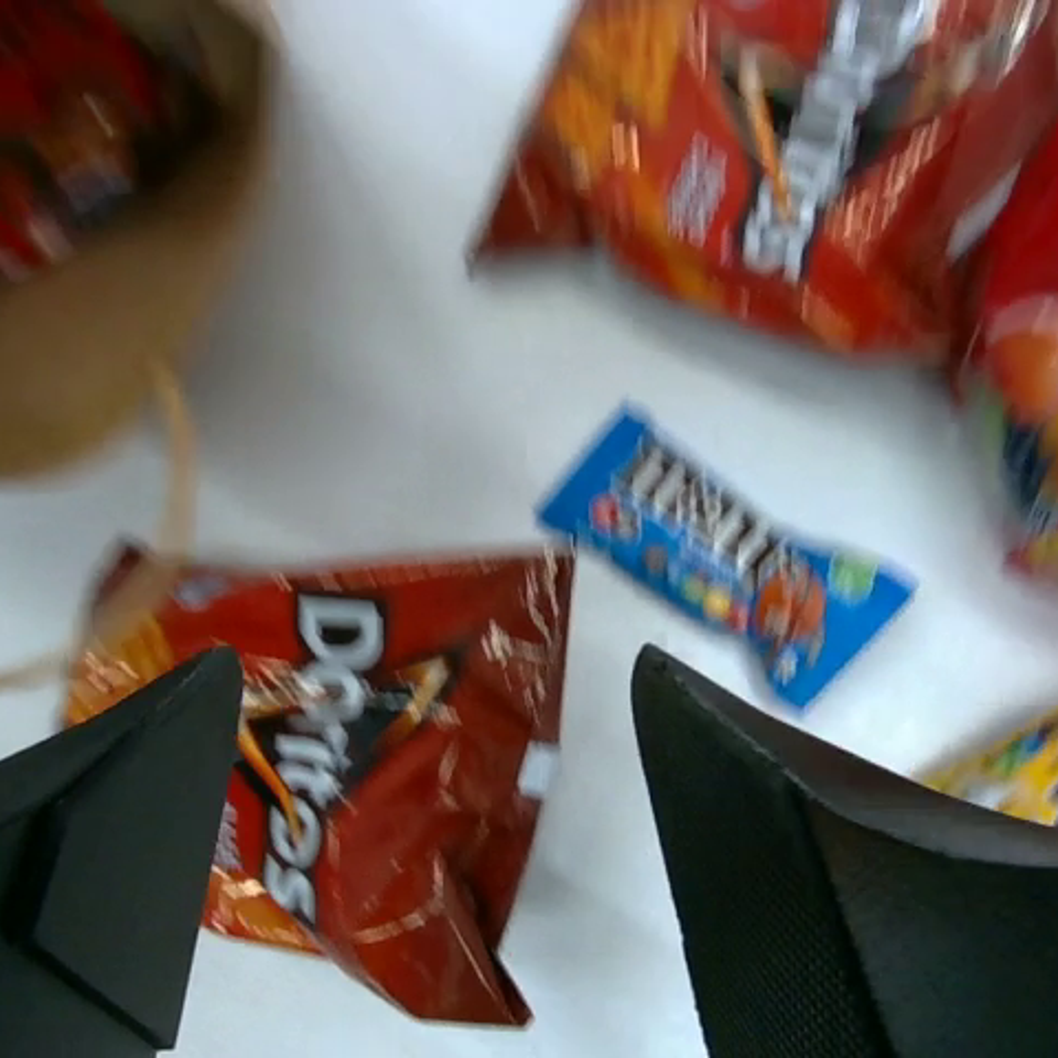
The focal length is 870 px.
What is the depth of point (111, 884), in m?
0.092
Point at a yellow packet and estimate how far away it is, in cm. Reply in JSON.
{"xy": [1039, 772], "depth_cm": 30.3}
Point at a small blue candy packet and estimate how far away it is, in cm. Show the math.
Position in the image: (730, 552)
Edges: (586, 449), (861, 651)
Size in the image = √((861 - 586)² + (651 - 449)²) = 341 px
Physical size ≈ 13.7 cm
Distance from the camera = focal length · physical size / size in the image = 870 · 13.7 / 341 = 35.0 cm
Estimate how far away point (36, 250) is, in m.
0.344
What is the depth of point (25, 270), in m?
0.344
